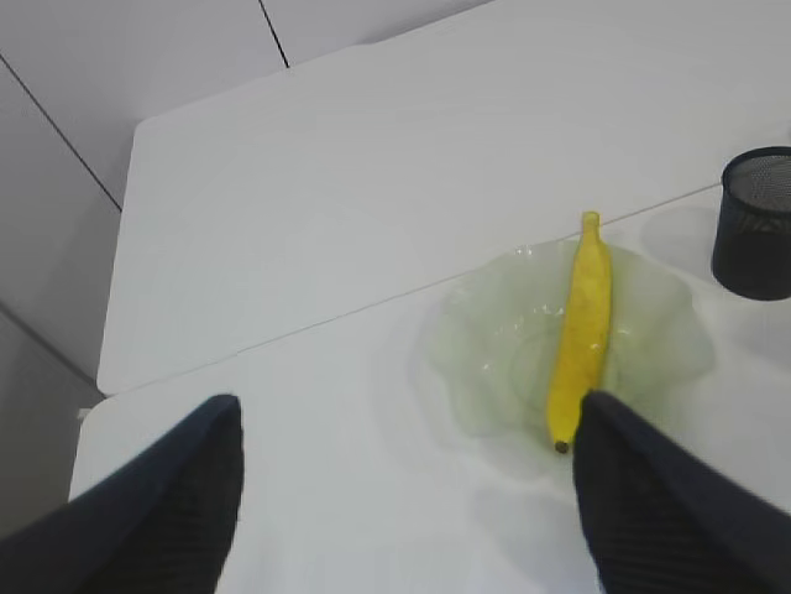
Let me know the depth of the plate. [centimetres] Tell me briefly.
Answer:
About 55.3 cm.
I'm wondering whether the banana is less wide than 8 cm. Reply YES or NO.
Answer:
YES
How far is the plate seen at (493,360) from the banana seen at (581,329) in centimetres? Tell me briefly.
Answer:
About 8.4 cm apart.
How far is the banana from where the picture was taken in centimetres? Tell me briefly.
Answer:
Estimated at 51.5 cm.
